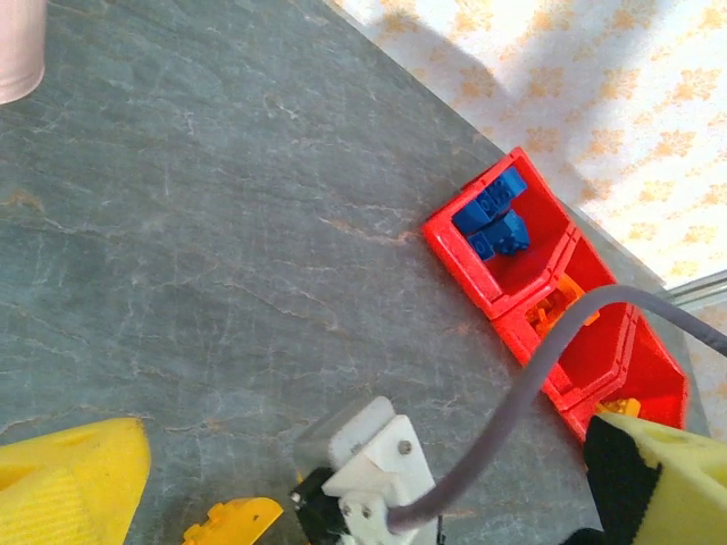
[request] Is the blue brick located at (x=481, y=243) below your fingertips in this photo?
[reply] no
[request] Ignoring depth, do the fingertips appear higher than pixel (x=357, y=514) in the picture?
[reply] yes
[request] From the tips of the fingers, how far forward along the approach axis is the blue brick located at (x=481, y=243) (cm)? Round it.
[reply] 39
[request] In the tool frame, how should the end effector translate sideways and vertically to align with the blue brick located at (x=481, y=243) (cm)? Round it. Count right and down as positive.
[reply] 13, 11
